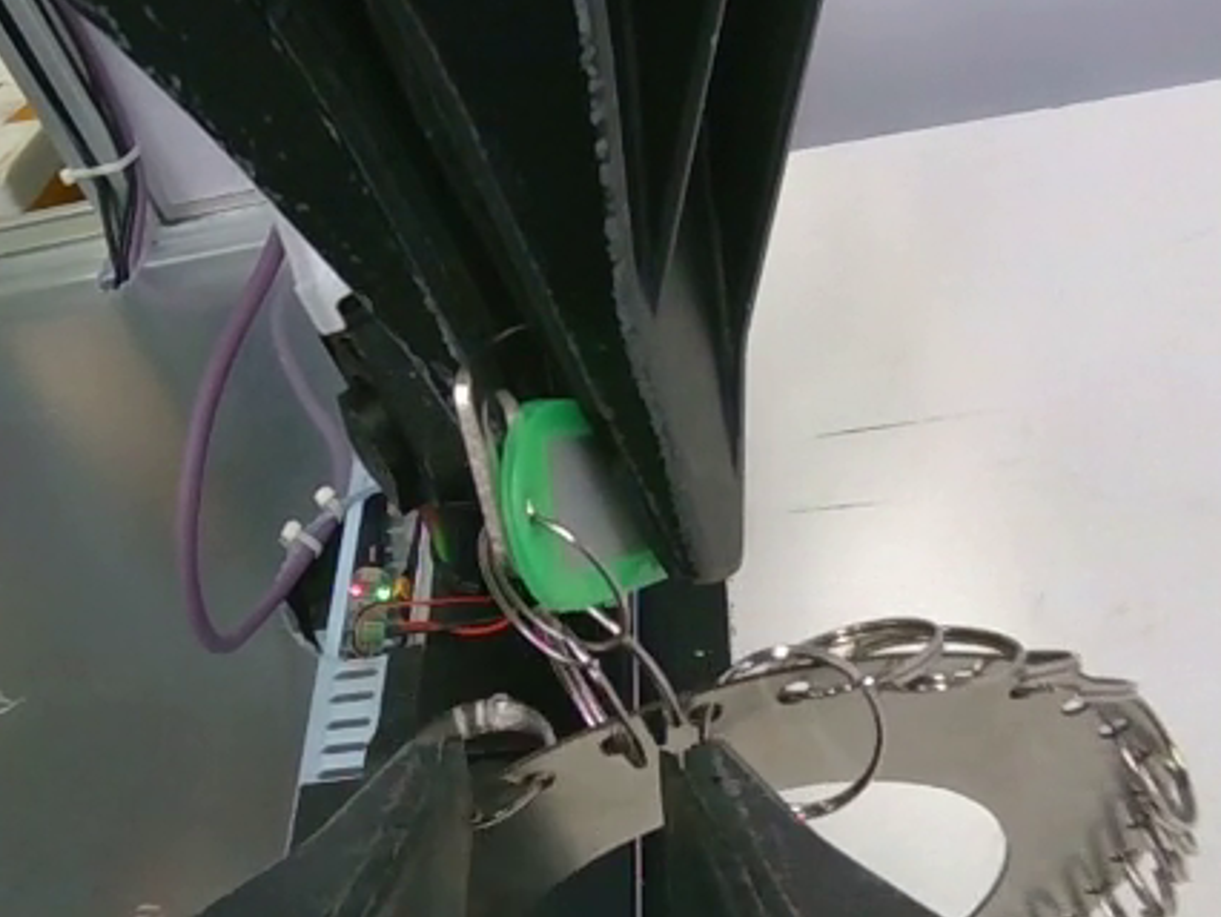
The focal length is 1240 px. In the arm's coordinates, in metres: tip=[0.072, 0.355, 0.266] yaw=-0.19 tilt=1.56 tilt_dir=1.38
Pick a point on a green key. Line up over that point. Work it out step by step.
Green key: pixel (563, 494)
Where the gripper would land: (574, 781)
Gap right in the picture ≈ 0.008 m
Gap up in the picture ≈ 0.013 m
Picture right, in the arm's axes = (cos(yaw), sin(yaw)) = (cos(-0.19), sin(-0.19)) = (0.982, -0.189)
Picture up, in the arm's axes = (-sin(yaw), cos(yaw)) = (0.189, 0.982)
Move = gap right × picture right + gap up × picture up = 0.008 × (0.982, -0.189) + 0.013 × (0.189, 0.982) = (0.010, 0.011) m
Target = tip + move = (0.072, 0.355) + (0.010, 0.011) = (0.082, 0.366) m
Distance to move = √(0.010² + 0.011²) = 0.015 m
Lined up before the move (within 0.02 m)? 0.015 < 0.02, so yes
